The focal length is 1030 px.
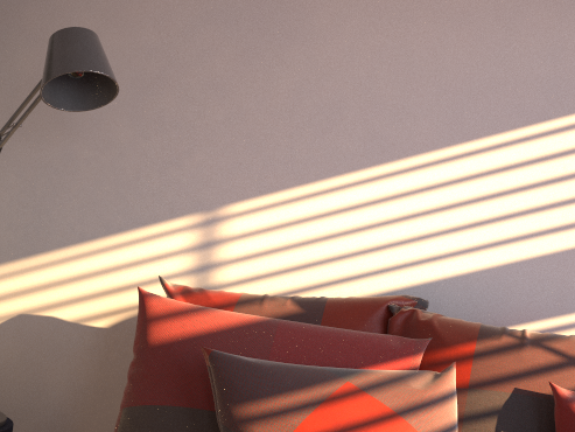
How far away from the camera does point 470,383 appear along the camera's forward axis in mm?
2495

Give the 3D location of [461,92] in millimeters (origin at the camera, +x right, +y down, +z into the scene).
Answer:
(494, -350, 2911)

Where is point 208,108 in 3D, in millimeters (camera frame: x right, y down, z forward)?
(-241, -329, 3152)

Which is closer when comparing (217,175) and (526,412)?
(526,412)

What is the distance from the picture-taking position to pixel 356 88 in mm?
3007

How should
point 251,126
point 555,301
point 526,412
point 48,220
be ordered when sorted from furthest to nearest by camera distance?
1. point 48,220
2. point 251,126
3. point 555,301
4. point 526,412

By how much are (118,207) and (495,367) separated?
132cm

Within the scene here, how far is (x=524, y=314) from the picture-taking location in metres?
2.84

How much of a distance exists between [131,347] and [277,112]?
2.79 feet

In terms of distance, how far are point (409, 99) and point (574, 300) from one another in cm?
73

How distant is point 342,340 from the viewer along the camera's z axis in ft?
8.31

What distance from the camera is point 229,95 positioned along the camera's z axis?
313 cm

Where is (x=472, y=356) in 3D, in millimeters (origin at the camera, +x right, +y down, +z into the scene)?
(459, 347, 2547)

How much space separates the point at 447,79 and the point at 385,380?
38.1 inches

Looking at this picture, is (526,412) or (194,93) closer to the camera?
(526,412)

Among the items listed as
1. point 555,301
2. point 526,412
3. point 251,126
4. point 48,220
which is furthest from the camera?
point 48,220

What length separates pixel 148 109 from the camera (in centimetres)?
321

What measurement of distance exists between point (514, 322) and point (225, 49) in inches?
46.5

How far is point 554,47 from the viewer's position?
2.83m

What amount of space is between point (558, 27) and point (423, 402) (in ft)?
3.79

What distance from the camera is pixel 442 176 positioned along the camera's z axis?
2.92m

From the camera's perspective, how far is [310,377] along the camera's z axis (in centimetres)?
232

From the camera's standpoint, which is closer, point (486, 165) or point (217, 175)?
point (486, 165)
